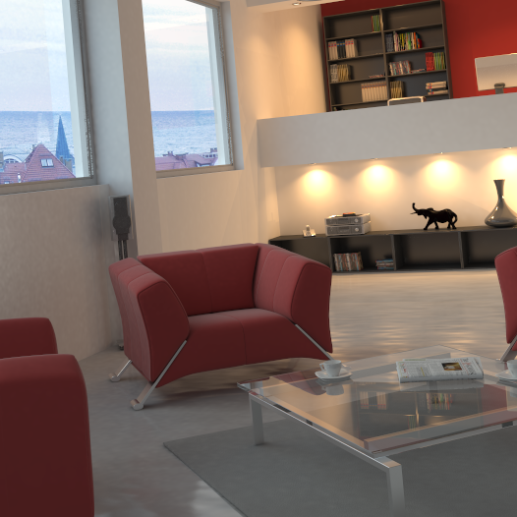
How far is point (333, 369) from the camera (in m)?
3.833
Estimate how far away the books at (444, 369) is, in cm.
379.3
